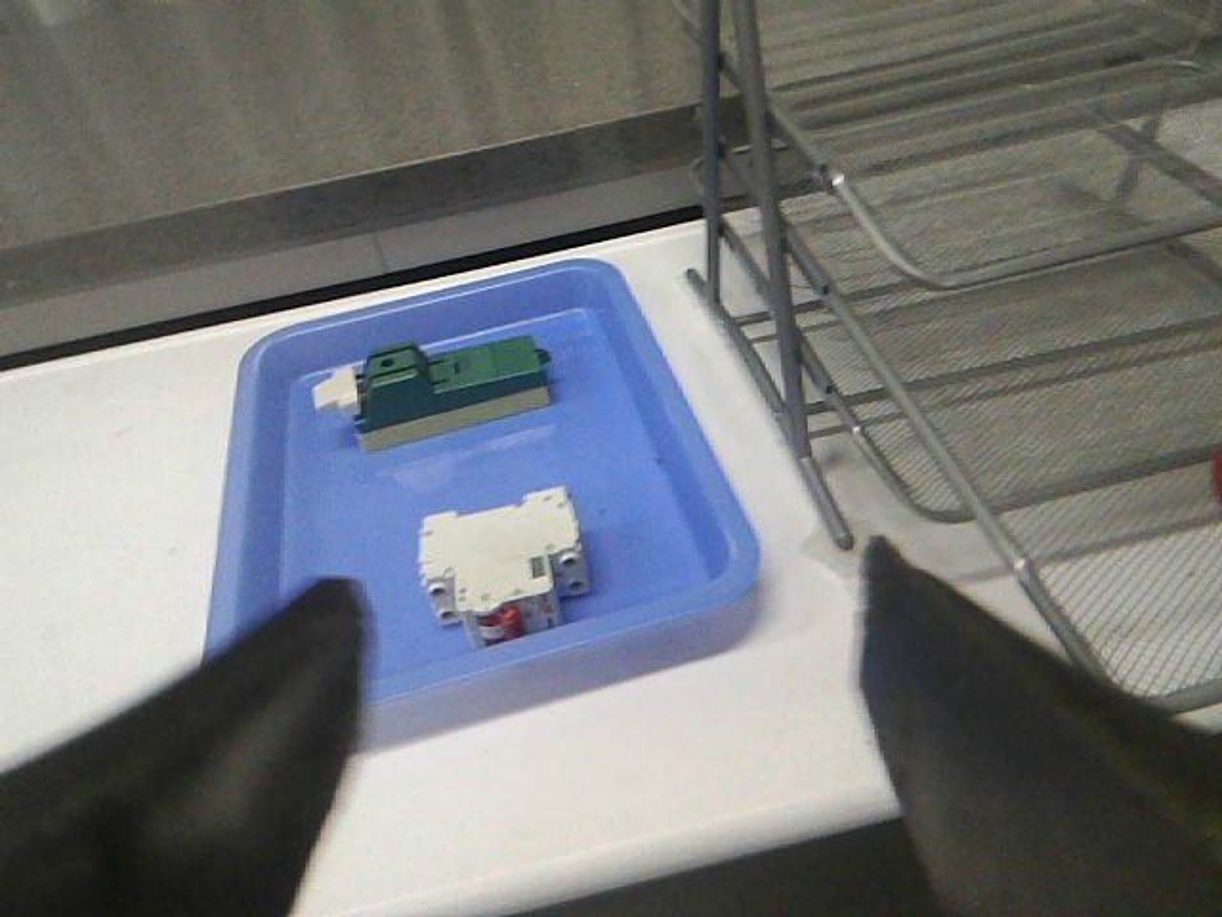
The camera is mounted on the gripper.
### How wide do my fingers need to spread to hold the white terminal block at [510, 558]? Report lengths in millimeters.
about 75 mm

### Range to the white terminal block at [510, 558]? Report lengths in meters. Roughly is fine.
about 0.44 m

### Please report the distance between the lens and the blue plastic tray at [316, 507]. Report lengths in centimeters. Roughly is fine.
about 54 cm

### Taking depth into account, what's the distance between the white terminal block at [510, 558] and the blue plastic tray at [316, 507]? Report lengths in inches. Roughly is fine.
about 6 in

